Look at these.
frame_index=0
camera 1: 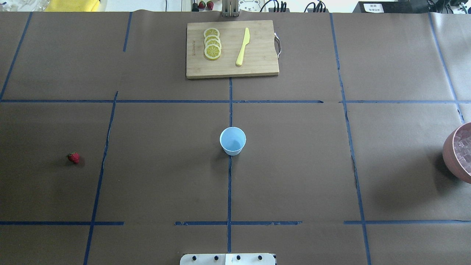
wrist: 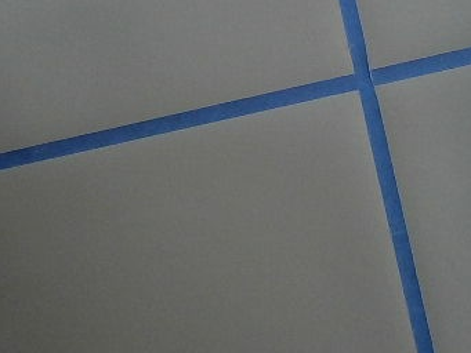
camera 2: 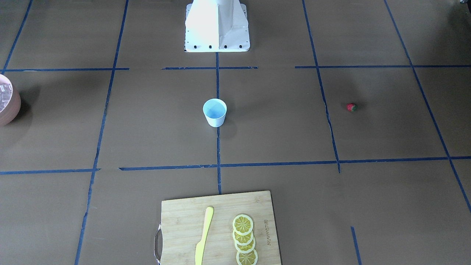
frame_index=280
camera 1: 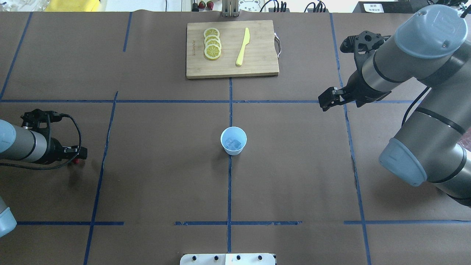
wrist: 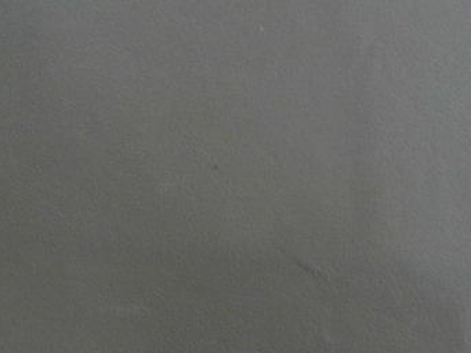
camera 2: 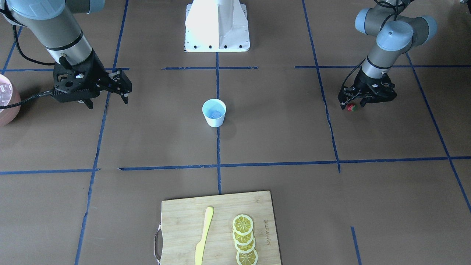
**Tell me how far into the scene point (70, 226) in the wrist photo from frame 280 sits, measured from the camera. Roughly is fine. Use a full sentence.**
The scene depth at point (70, 226) in the wrist photo from frame 280 is 180mm.

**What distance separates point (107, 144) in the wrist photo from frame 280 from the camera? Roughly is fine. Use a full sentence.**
Along the camera's viewing axis, point (107, 144) in the wrist photo from frame 280 is 180mm out.

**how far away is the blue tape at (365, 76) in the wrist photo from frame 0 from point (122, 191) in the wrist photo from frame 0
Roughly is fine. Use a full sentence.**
Between point (122, 191) in the wrist photo from frame 0 and the blue tape at (365, 76) in the wrist photo from frame 0, the distance is 161mm.

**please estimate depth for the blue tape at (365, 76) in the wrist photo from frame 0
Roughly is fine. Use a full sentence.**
Relative to the camera, the blue tape at (365, 76) in the wrist photo from frame 0 sits at a depth of 370mm.

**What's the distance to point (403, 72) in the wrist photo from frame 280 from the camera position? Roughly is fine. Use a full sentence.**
Point (403, 72) in the wrist photo from frame 280 appears at a camera distance of 169mm.

